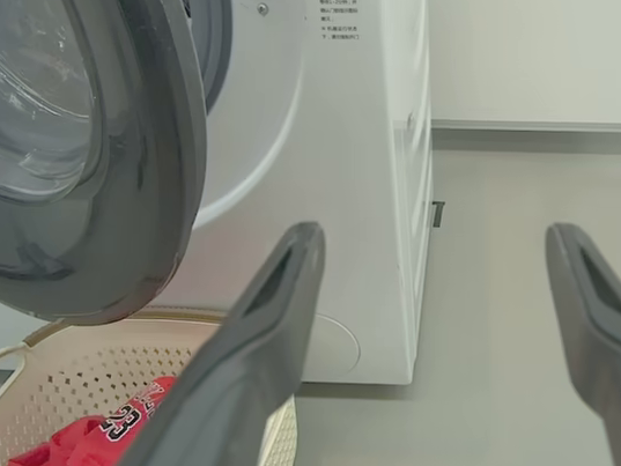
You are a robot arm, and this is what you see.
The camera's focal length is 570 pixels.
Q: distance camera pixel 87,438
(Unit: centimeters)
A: 52.4
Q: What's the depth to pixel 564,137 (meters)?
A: 1.115
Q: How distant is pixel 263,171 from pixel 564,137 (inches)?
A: 33.4
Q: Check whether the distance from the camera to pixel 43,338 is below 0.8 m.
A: yes
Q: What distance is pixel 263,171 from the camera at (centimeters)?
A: 49.9
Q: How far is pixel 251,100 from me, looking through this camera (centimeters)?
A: 47.8
